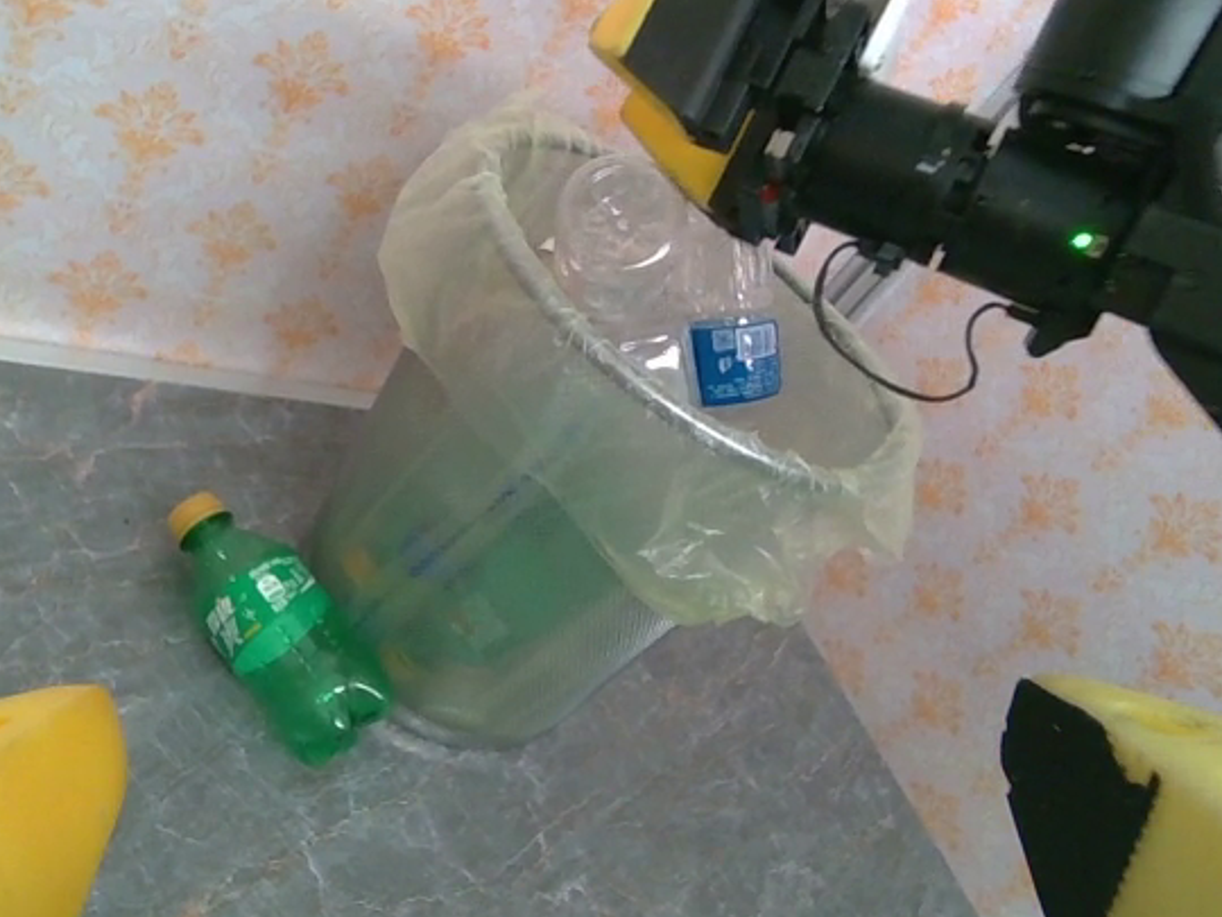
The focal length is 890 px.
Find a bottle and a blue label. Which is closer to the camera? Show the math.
Bottle: at (277, 630), depth ≈ 45.3 cm
Blue label: at (734, 354), depth ≈ 51.7 cm
Compare the depths: 45.3 < 51.7
Closer to the camera: bottle
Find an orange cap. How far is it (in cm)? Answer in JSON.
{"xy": [202, 506], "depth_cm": 49.7}
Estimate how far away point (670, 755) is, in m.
0.609
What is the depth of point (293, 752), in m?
0.458
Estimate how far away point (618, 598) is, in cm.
42.5
